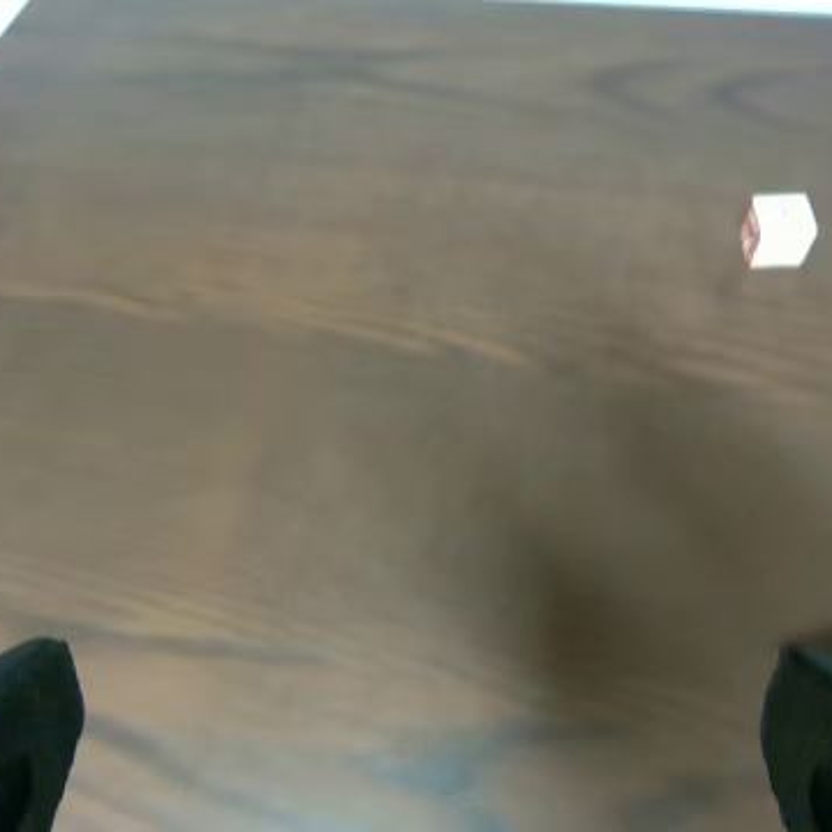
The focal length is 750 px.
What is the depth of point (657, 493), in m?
0.376
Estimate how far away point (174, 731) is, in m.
0.340
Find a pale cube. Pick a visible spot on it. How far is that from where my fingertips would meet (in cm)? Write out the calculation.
Where the fingertips would meet: at (407, 683), depth ≈ 9.5 cm
Pale cube: at (782, 229), depth ≈ 41.8 cm
Ahead = object depth − fingertip depth = 41.8 − 9.5 = 32.3 cm
Right of the fingertips ≈ 20.6 cm
Down from the fingertips ≈ -13.9 cm
Total distance = √(ahead² + right² + down²) = √(32.3² + 20.6² + (-13.9)²) = 40.8 cm
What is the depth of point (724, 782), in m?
0.310
